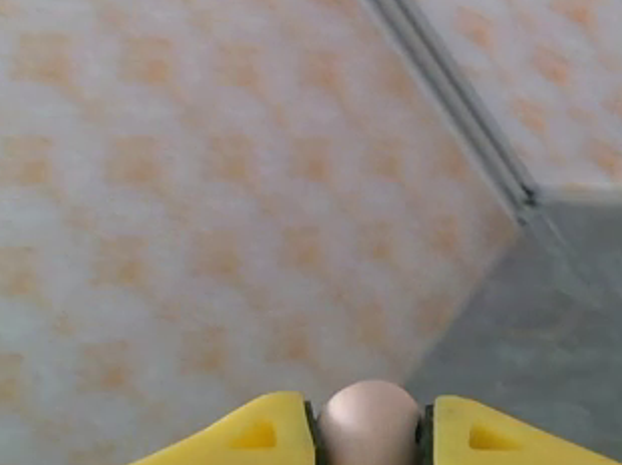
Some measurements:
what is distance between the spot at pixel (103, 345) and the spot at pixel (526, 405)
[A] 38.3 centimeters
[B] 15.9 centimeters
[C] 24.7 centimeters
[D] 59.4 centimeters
[A]
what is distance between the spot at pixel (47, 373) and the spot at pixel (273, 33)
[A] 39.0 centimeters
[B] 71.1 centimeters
[A]
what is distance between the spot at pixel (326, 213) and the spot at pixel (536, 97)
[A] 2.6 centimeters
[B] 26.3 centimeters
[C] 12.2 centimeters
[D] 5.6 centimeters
[B]
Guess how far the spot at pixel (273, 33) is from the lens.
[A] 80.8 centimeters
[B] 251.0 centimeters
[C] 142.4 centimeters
[A]
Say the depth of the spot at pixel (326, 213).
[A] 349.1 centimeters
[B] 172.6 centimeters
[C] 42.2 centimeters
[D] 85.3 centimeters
[D]
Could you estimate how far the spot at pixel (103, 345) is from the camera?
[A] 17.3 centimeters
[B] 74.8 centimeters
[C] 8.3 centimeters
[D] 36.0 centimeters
[B]
